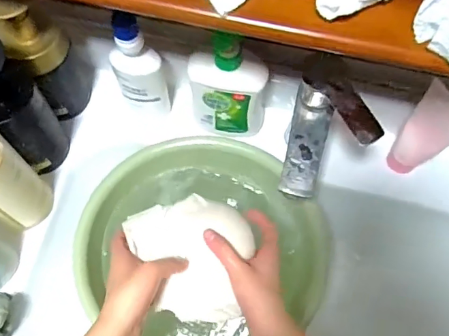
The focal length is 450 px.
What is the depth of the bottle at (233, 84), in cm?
55.6
